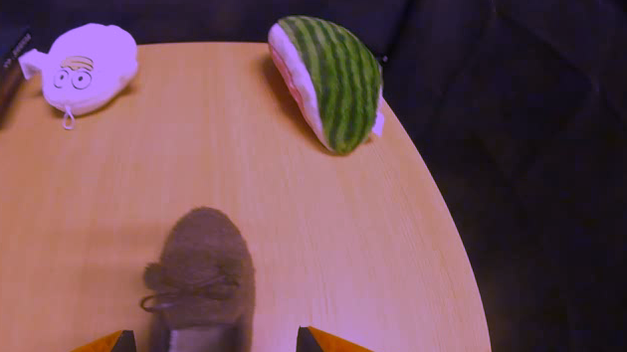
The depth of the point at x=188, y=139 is 16.2 inches.
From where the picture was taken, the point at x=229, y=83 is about 20.9 inches away.
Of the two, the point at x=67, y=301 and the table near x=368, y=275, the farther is the table near x=368, y=275.
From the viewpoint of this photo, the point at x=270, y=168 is 16.0 inches away.
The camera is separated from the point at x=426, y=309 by 12.5 inches.
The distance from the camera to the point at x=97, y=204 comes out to 12.1 inches.
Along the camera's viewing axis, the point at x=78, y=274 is 9.7 inches out.
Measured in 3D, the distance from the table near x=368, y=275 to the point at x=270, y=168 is 7.5 inches.
